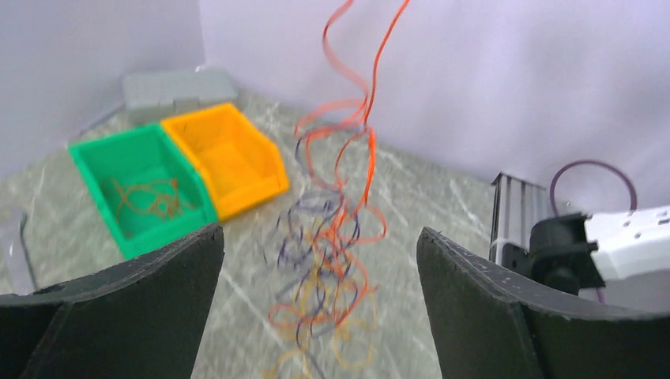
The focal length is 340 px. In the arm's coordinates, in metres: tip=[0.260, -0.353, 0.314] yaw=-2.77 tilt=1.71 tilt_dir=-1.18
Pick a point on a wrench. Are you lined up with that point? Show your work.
Wrench: pixel (20, 275)
Where the gripper would land, going straight down: below the picture
Error right in the picture ≈ -0.325 m
Error up in the picture ≈ 0.121 m
Picture right, in the arm's axes = (cos(yaw), sin(yaw)) = (cos(-2.77), sin(-2.77)) = (-0.932, -0.363)
Picture up, in the arm's axes = (-sin(yaw), cos(yaw)) = (0.363, -0.932)
Move = error right * picture right + error up * picture up = -0.325 * (-0.932, -0.363) + 0.121 * (0.363, -0.932) = (0.347, 0.005) m
Target = tip + move = (0.260, -0.353) + (0.347, 0.005) = (0.607, -0.348) m
Length of the move = sqrt(0.347^2 + 0.005^2) = 0.347 m
Lined up (within 0.02 m)? 0.347 >= 0.02, so no
